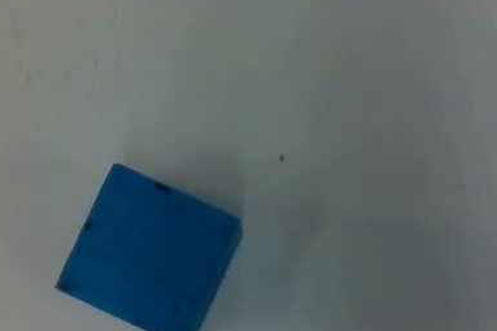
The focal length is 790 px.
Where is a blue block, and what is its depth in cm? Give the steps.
Position in the image: (152, 252)
Opposite edges: (122, 318), (180, 192)
Apparent span = √((180 - 122)² + (318 - 192)²) = 139 px
Actual span ≈ 4.9 cm
Depth = focal length × actual span / apparent span = 790 × 4.9 / 139 = 27.8 cm
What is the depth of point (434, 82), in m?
0.33
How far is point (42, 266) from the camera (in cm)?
33.0
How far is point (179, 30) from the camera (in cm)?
33.7
